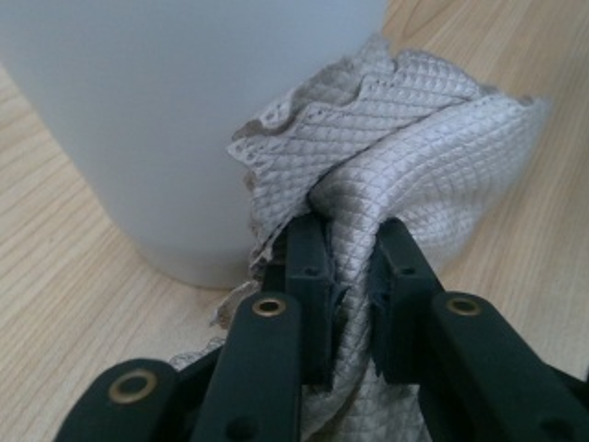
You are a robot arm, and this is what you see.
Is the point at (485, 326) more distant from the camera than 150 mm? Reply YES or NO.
NO
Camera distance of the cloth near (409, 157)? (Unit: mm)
91
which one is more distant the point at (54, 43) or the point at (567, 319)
point at (567, 319)
